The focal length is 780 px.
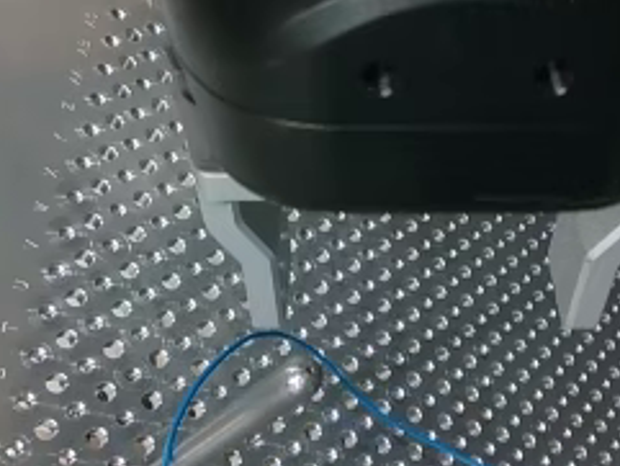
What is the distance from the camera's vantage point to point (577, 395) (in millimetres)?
476

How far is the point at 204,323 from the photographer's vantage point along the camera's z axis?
1.249ft

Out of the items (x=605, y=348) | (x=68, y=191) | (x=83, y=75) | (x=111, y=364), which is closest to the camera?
(x=111, y=364)

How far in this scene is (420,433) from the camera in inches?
16.06

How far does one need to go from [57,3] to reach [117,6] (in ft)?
0.105

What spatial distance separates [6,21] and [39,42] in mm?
18

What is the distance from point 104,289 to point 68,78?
115 mm

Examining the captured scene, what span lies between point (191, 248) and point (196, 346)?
52 mm

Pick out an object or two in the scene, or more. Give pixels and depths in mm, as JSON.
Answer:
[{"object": "plain polished metal post", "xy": [237, 428], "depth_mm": 232}]

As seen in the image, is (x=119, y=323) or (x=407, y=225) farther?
(x=407, y=225)

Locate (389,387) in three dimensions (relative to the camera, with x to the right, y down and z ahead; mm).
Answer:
(43, 83, 413)

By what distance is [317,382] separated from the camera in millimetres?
208

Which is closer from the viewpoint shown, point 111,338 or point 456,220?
point 111,338

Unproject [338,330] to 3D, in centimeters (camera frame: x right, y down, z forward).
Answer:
(1.5, 5.2, 41.4)

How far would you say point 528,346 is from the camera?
476mm

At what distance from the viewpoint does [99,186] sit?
0.389 metres

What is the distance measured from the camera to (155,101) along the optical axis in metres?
0.429

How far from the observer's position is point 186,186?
1.350 ft
